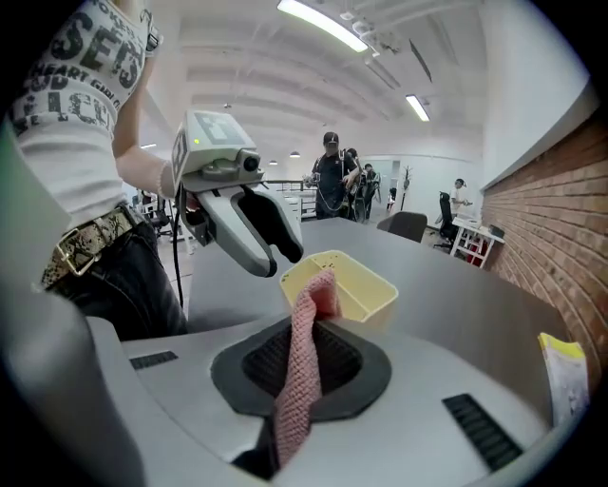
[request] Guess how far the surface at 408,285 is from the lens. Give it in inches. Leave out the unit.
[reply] 11.9
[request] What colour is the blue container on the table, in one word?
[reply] Yellow
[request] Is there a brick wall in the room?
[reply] Yes, on the right.
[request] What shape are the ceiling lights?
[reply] They are long, narrow rectangles.
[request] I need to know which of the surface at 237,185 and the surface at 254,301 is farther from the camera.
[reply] surface at 254,301
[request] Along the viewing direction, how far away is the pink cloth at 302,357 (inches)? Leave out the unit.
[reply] 2.8
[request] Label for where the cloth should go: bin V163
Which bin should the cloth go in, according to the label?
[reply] Bin V163
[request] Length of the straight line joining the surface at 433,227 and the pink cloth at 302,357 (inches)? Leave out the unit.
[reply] 207.3
